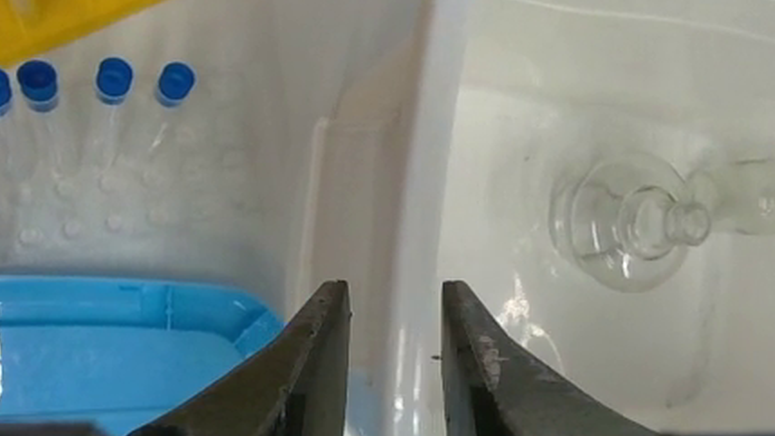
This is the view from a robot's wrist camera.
Operator: Say right or left: where is the white tub seen at (582, 33) relative to the gripper jaws in the photo?
Robot: right
Operator: Determine if the blue ribbed lid seen at (37, 75) sits right or left of the white tub seen at (582, 33) in the picture.
Robot: left
